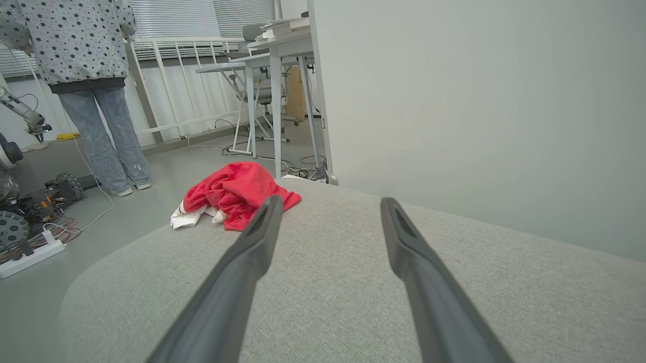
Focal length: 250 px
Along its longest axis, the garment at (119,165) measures 0.69 meters.
